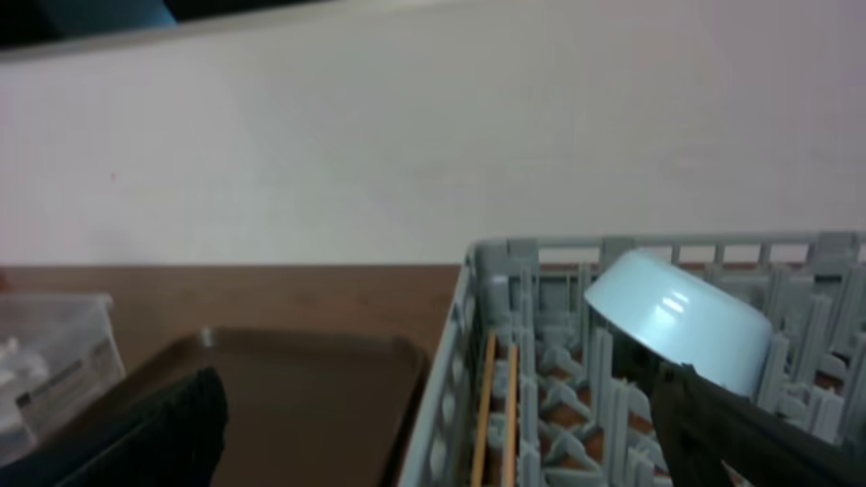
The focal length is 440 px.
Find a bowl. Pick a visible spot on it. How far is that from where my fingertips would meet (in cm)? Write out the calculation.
Where the fingertips would meet: pixel (427, 402), depth: about 9.5 cm
Bowl: pixel (681, 317), depth: about 25.7 cm
Ahead = object depth - fingertip depth = 25.7 - 9.5 = 16.2 cm
Right of the fingertips: about 14.9 cm
Down from the fingertips: about 1.0 cm
Distance = sqrt(ahead^2 + right^2 + down^2) = sqrt(16.2^2 + 14.9^2 + 1.0^2) = 22.0 cm
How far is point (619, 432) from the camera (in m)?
0.267
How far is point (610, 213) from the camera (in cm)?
58.6
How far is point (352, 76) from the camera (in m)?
0.592
